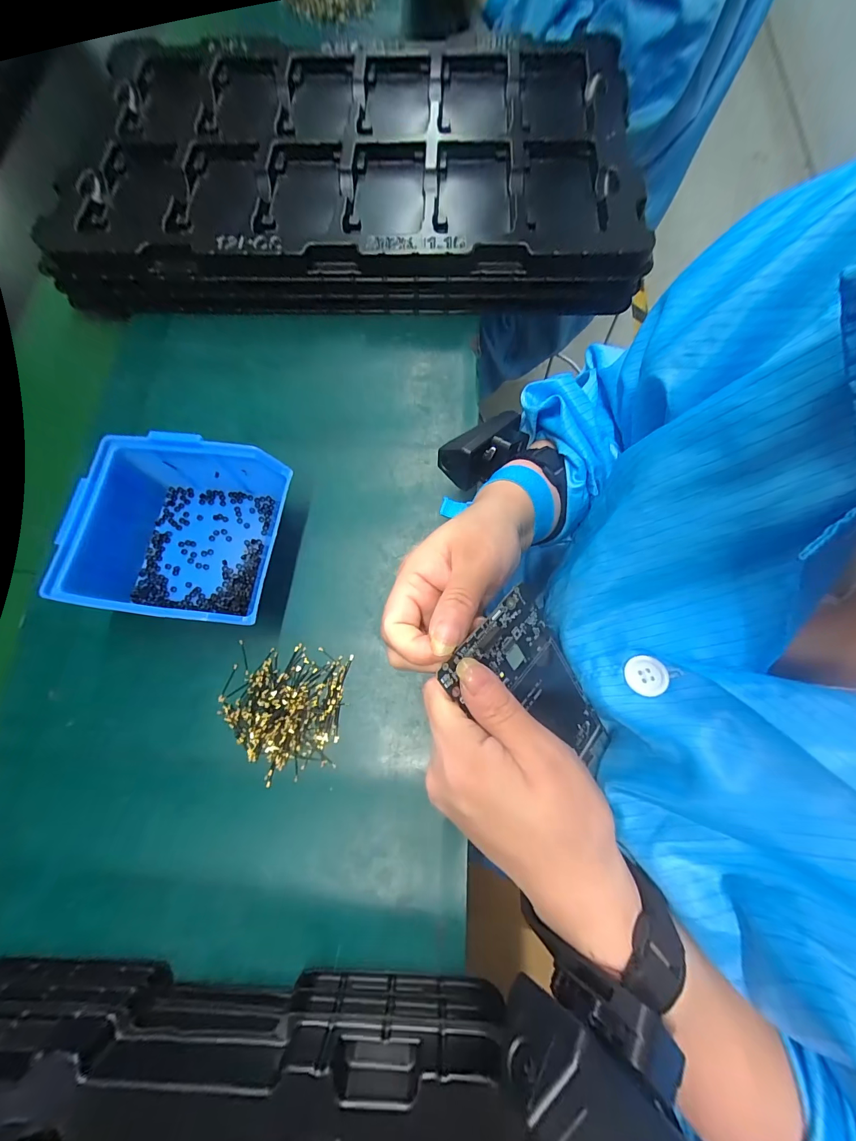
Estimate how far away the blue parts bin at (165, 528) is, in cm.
28.6
